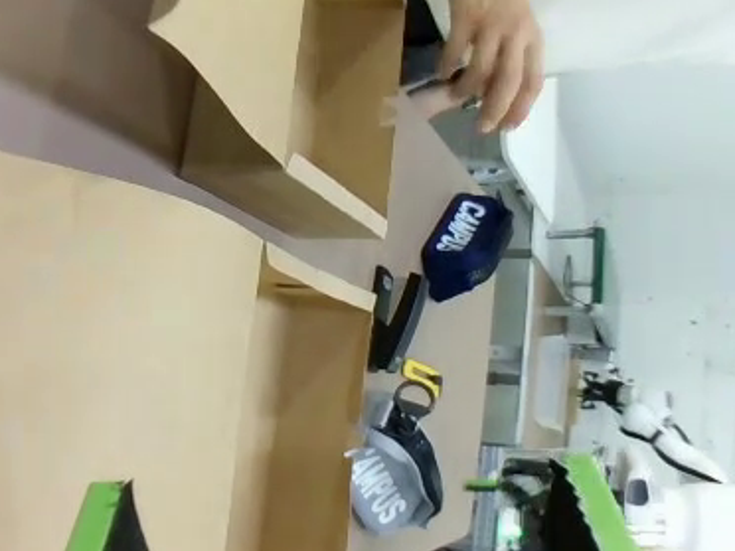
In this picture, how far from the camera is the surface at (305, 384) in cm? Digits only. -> 61.9
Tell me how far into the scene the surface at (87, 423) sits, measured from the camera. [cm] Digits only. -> 30.0
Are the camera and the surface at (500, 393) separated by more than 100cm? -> yes
